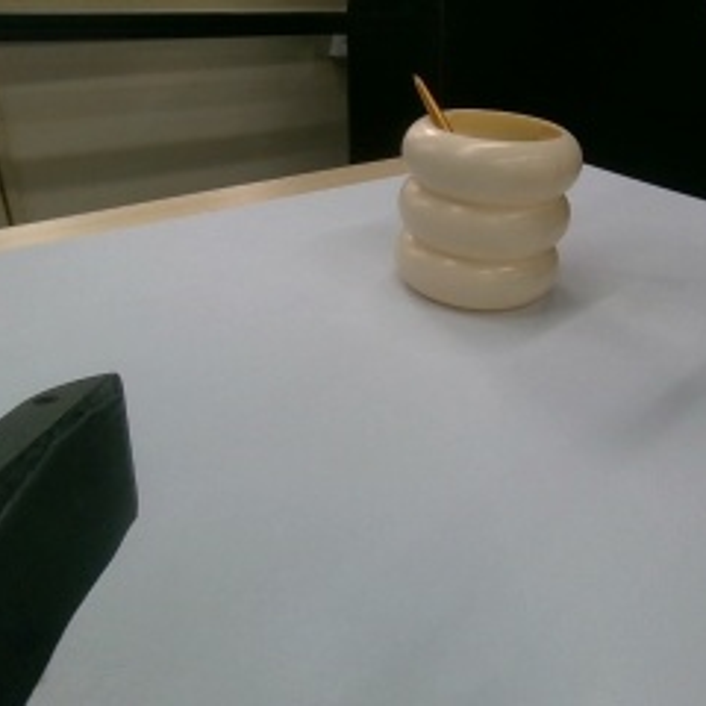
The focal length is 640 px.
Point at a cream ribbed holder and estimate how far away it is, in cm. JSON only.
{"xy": [492, 169], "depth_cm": 32.7}
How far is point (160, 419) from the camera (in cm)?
27.5
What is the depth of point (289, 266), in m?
0.416
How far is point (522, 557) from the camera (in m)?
0.223
